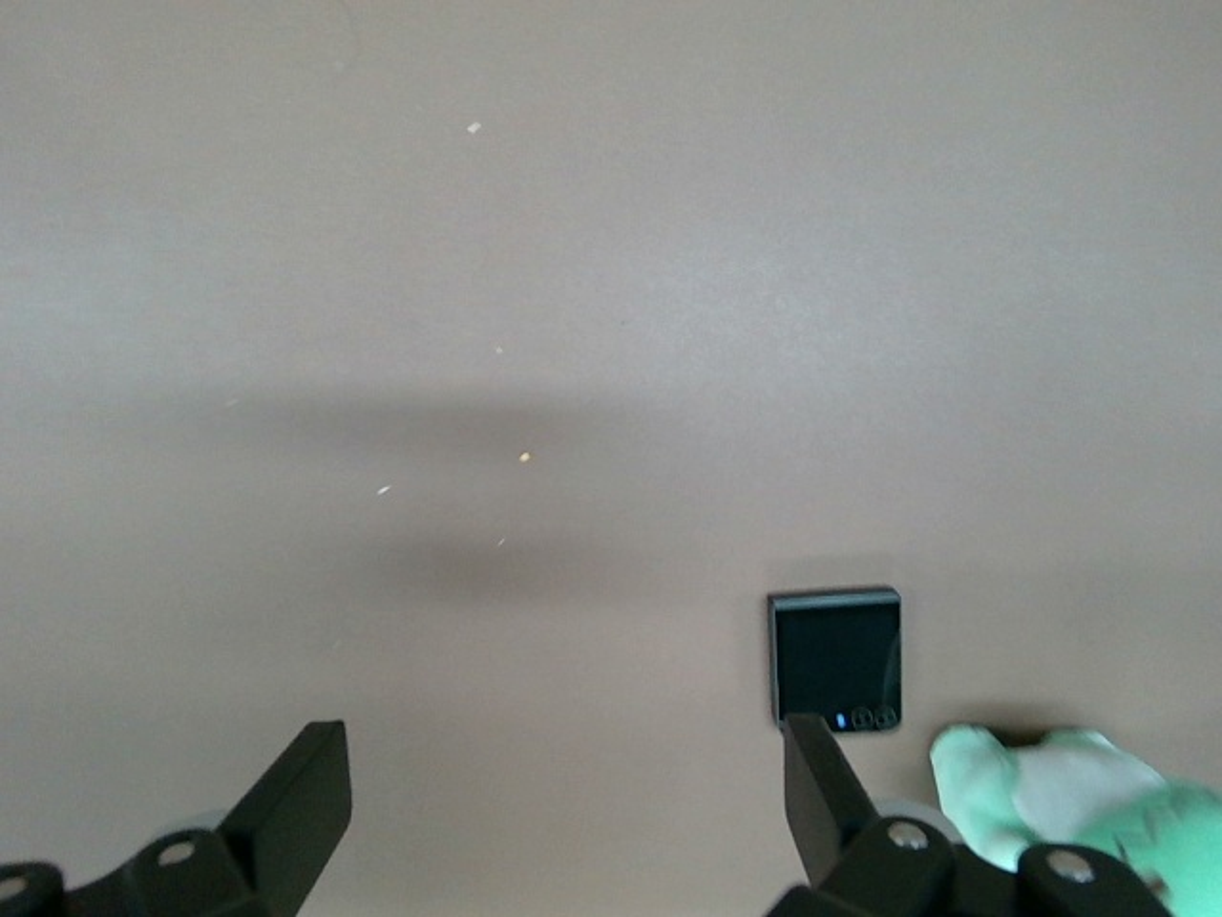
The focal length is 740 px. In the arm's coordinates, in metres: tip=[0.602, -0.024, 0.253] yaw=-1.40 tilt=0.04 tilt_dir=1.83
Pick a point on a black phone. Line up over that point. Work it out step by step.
Black phone: pixel (833, 635)
Spot straight below the gripper: (609, 513)
Error right in the image: about 0.127 m
Error up in the image: about -0.070 m
Image right, in the arm's axes = (cos(yaw), sin(yaw)) = (cos(-1.40), sin(-1.40)) = (0.170, -0.985)
Image up, in the arm's axes = (-sin(yaw), cos(yaw)) = (0.985, 0.170)
Move = error right * image right + error up * image up = 0.127 * (0.170, -0.985) + (-0.070) * (0.985, 0.170) = (-0.047, -0.137) m
New position = tip + move = (0.602, -0.024) + (-0.047, -0.137) = (0.555, -0.161) m
Length of the move = sqrt((-0.047)^2 + (-0.137)^2) = 0.145 m
Lined up before moving (within 0.02 m)? 0.145 >= 0.02, so no
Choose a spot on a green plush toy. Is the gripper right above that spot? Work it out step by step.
Green plush toy: pixel (1072, 788)
Spot straight below the gripper: (609, 513)
Error right in the image: about 0.218 m
Error up in the image: about -0.116 m
Image right, in the arm's axes = (cos(yaw), sin(yaw)) = (cos(-1.40), sin(-1.40)) = (0.170, -0.985)
Image up, in the arm's axes = (-sin(yaw), cos(yaw)) = (0.985, 0.170)
Move = error right * image right + error up * image up = 0.218 * (0.170, -0.985) + (-0.116) * (0.985, 0.170) = (-0.077, -0.234) m
New position = tip + move = (0.602, -0.024) + (-0.077, -0.234) = (0.525, -0.258) m
Length of the move = sqrt((-0.077)^2 + (-0.234)^2) = 0.246 m
Lined up (within 0.02 m)? 0.246 >= 0.02, so no
